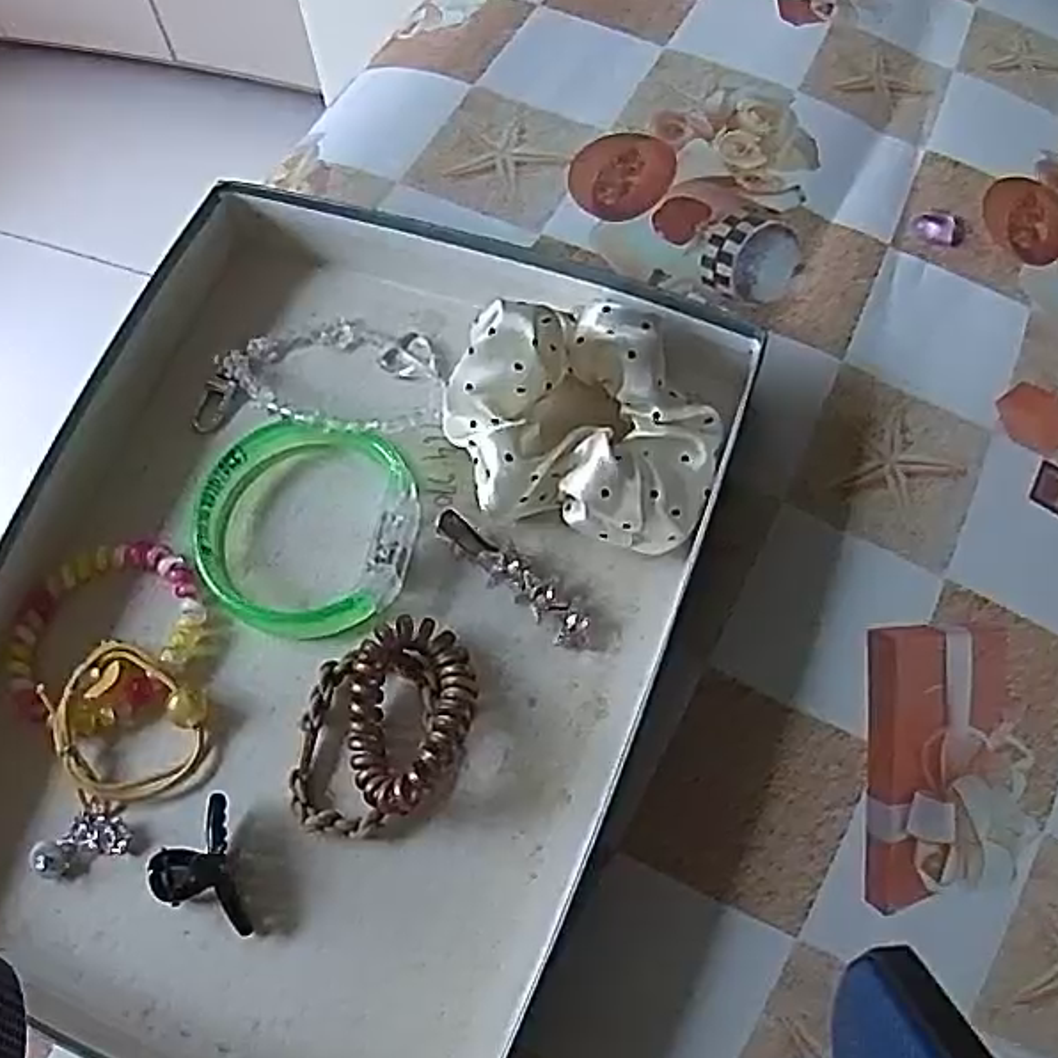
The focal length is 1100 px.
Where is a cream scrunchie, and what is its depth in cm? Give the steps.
Pixel: (634, 485)
Opposite edges: (447, 385), (718, 449)
Size in the image = √((718 − 447)² + (449 − 385)²) = 278 px
True size ≈ 9.2 cm
Depth = focal length × true size / size in the image = 1100 × 9.2 / 278 = 36.4 cm
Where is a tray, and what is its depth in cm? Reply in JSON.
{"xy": [359, 1028], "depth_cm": 31.9}
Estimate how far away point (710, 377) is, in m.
0.365
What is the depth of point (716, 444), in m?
0.354
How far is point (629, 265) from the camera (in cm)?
39.4
